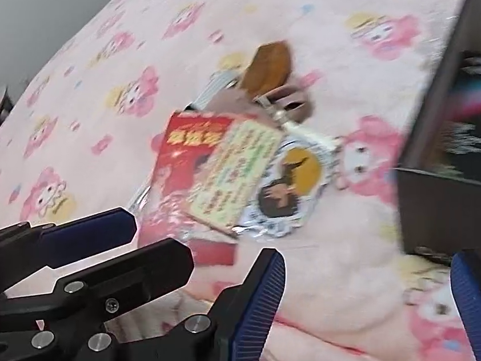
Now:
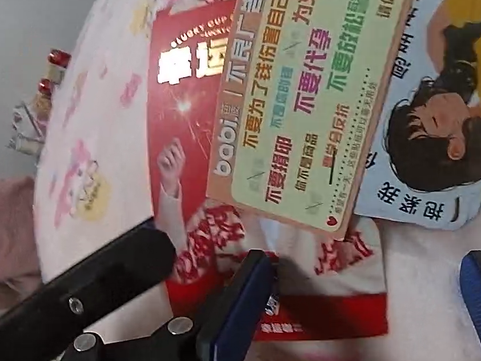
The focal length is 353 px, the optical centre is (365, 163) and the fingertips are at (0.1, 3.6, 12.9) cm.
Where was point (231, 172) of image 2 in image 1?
[193, 201]
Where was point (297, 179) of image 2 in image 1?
[219, 207]
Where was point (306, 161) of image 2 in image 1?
[225, 200]
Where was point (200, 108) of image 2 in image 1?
[183, 172]
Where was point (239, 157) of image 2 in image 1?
[199, 195]
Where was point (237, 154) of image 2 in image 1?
[198, 194]
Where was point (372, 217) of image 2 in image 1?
[245, 225]
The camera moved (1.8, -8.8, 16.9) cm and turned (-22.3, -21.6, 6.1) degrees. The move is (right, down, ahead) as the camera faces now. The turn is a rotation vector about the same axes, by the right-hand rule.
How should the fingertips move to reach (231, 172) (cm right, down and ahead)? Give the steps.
Match in image 1: (193, 201)
Lens distortion: significant, but it mostly cancels in the depth
Without the rotation = (193, 201) rotated by (22.3, 21.6, -6.1) degrees = (334, 73)
Shift in x = 334 - 231 = 103 px
Pixels from centre = 334 - 365 = -31 px
Depth = (focal length × move right - pixels from centre × move ahead) / shift = (353 × 1.8 - (-31) × 16.9) / 103 = (635.4 - (-523.9)) / 103 = 1159.3 / 103 = 11.3 cm
Right of the camera ≈ -4.5 cm
Down from the camera ≈ 0.3 cm
Offset = (right, down, depth) - fingertips = (-4.5, 0.3, 11.3) - (0.1, 3.6, 12.9) = (-4.6, -3.3, -1.6) cm
If I closed now, would that point be between the fingertips? no
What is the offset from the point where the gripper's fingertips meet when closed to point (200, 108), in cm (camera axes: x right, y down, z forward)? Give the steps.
Match in image 1: (183, 172)
Lens distortion: too large to triangulate
Estimated depth ≈ 12.3 cm
Right of the camera ≈ -6.3 cm
Down from the camera ≈ -2.1 cm
Offset = (right, down, depth) - fingertips = (-6.3, -2.1, 12.3) - (0.1, 3.6, 12.9) = (-6.4, -5.7, -0.6) cm
If I closed now, would that point be between the fingertips? no
